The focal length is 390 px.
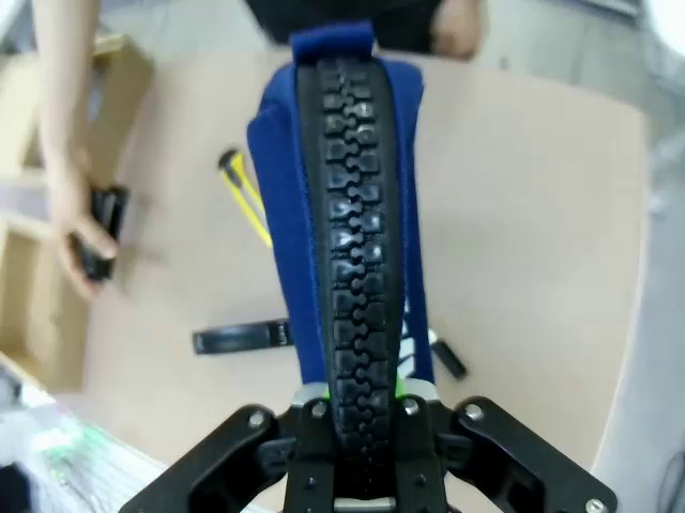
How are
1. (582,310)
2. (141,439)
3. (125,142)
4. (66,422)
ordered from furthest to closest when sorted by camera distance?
(66,422) > (125,142) > (141,439) > (582,310)

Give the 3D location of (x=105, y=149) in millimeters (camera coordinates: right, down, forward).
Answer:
(-359, -174, 494)

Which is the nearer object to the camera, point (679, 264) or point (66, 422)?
point (66, 422)

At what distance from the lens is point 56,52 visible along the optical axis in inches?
11.37

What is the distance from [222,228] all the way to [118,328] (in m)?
0.227

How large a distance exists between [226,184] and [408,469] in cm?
46.3

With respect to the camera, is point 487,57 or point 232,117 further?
point 487,57

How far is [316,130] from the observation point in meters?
0.076

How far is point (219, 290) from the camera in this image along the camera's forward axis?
467 millimetres

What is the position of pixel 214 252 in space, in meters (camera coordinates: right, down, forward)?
(-0.163, -0.014, 0.476)

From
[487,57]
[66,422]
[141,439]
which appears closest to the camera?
[141,439]

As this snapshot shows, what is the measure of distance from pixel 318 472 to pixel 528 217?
1.279ft

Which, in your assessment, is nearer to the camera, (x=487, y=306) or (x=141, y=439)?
(x=487, y=306)

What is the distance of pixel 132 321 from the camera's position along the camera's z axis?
49.6cm

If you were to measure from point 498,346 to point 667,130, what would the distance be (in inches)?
61.06

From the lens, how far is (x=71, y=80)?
0.317m

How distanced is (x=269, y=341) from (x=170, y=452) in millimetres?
249

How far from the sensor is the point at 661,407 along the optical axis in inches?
40.67

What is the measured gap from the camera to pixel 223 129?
1.640 feet

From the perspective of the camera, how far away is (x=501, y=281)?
39.2cm

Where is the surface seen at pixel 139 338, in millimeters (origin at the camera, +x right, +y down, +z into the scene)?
(-286, 104, 490)

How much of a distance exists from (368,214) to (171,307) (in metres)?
0.471

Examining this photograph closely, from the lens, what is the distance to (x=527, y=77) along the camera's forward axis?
41.5 cm
